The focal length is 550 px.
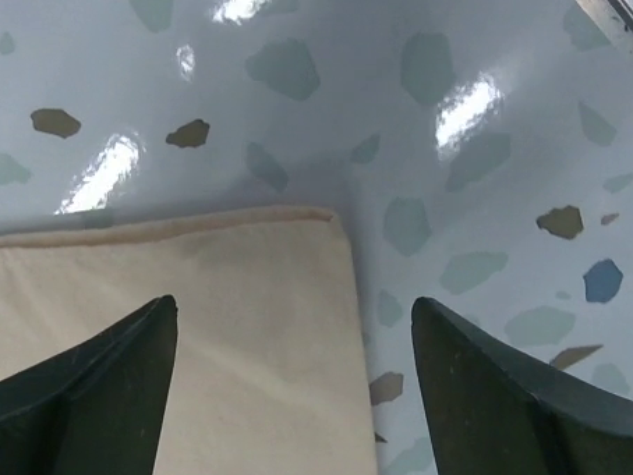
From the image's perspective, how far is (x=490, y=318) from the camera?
0.18 metres

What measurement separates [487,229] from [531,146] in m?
0.03

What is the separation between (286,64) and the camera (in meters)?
0.14

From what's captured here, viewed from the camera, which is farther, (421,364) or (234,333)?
(234,333)

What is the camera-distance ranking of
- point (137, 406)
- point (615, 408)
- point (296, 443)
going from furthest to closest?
point (296, 443) > point (137, 406) > point (615, 408)

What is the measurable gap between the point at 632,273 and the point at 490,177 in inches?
2.30

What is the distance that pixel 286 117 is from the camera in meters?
0.15

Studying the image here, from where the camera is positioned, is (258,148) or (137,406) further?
(258,148)

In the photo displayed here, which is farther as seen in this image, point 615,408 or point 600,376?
point 600,376

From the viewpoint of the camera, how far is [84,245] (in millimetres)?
170

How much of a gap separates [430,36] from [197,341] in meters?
0.12

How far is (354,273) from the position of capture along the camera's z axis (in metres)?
0.17

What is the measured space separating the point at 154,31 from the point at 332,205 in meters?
0.07

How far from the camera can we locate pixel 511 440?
3.24 inches

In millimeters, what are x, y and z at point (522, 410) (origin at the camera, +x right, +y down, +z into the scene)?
(29, 25, 78)

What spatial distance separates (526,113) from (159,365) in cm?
11.7

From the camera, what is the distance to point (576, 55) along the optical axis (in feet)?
0.47

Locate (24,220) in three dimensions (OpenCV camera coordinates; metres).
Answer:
(-0.090, -0.005, 0.166)

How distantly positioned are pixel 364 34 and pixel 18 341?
0.506 feet

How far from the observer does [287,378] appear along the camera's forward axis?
194 millimetres

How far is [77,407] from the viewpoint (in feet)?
0.27

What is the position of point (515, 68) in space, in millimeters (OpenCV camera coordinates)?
(52, -44, 146)

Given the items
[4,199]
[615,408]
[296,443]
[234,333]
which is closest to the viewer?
[615,408]
